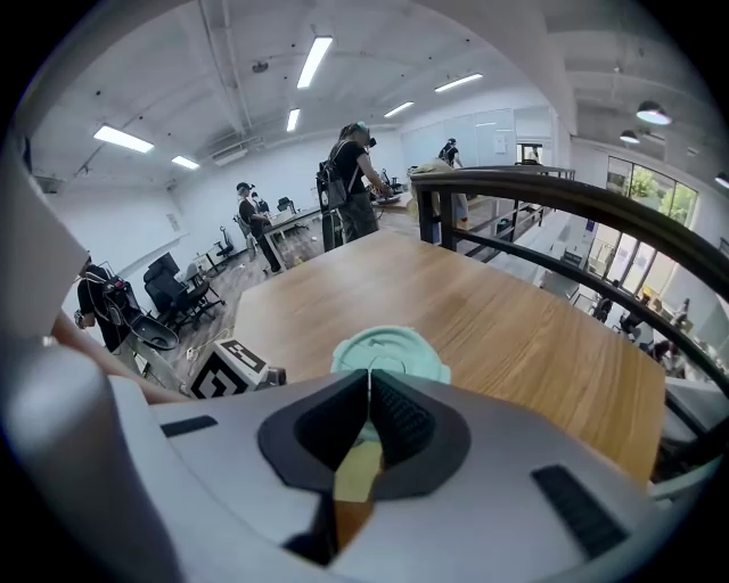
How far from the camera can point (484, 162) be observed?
340.3 cm

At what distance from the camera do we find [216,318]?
2.27 m

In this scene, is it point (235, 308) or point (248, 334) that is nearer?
point (248, 334)

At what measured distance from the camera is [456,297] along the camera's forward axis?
0.40 m

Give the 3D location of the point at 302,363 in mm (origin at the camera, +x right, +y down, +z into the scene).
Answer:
(-151, 169, 344)

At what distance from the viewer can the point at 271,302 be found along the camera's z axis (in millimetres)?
573

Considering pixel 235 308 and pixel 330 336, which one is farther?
pixel 235 308

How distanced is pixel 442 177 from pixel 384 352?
68.0cm

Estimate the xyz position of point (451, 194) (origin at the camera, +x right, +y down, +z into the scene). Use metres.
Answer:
(0.312, -0.361, 0.581)

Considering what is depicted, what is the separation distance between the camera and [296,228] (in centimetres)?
531.3

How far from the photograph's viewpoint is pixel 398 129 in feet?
15.59

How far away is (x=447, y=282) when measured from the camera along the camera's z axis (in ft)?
1.48

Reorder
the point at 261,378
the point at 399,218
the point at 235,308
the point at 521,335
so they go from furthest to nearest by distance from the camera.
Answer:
the point at 399,218 > the point at 235,308 > the point at 521,335 > the point at 261,378

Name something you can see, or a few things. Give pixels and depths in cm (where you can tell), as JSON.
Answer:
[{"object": "black railing", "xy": [558, 197]}, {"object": "green lid", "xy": [391, 350], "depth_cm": 13.0}]

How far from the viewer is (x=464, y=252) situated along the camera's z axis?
4.046 ft

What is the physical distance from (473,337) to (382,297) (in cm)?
24.6

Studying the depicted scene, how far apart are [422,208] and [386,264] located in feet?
1.28

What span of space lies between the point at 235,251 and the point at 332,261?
581.0 centimetres
